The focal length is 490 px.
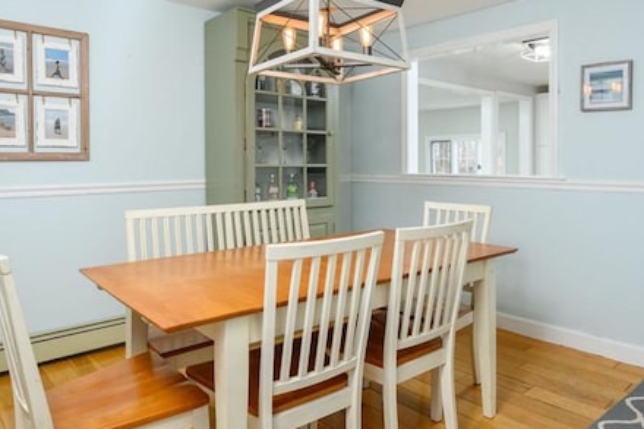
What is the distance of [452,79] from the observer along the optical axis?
209 inches

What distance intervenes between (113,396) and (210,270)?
562 millimetres

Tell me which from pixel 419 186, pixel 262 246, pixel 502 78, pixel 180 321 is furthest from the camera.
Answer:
pixel 502 78

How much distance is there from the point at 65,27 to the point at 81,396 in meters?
2.25

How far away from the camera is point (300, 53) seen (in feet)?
5.59

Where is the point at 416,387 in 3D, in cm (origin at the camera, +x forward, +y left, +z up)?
(261, -49, -88)

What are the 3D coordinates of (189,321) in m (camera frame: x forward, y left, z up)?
(1.33, 0.35, -0.28)

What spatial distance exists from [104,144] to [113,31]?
2.32 ft

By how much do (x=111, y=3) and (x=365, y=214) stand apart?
2535mm

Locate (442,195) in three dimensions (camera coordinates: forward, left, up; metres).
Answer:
(3.72, -0.91, 0.15)

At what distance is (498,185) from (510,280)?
652mm

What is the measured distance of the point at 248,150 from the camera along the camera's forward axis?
128 inches

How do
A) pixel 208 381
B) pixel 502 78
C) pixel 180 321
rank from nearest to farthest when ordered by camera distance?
pixel 180 321
pixel 208 381
pixel 502 78

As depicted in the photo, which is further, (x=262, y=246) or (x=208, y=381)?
(x=262, y=246)

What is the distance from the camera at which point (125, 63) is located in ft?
10.1

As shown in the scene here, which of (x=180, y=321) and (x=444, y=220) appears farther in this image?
(x=444, y=220)

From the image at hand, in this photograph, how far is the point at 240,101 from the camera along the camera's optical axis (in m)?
3.18

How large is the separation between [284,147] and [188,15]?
113 centimetres

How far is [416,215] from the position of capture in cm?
392

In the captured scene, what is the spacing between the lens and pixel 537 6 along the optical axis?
3073mm

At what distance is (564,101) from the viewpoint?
9.93 ft

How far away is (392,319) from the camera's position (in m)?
1.75

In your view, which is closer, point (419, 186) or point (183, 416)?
point (183, 416)
